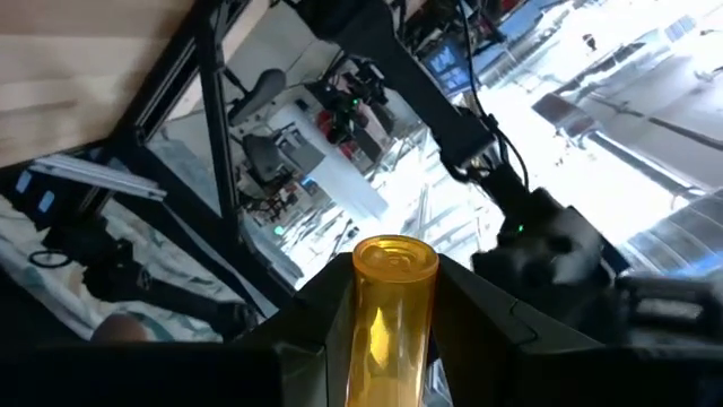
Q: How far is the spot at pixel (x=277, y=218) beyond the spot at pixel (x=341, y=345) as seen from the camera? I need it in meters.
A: Roughly 4.67 metres farther from the camera.
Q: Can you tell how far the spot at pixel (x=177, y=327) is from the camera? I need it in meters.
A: Close to 2.44 metres.
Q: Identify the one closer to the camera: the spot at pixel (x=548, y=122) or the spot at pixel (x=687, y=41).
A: I'd say the spot at pixel (x=687, y=41).
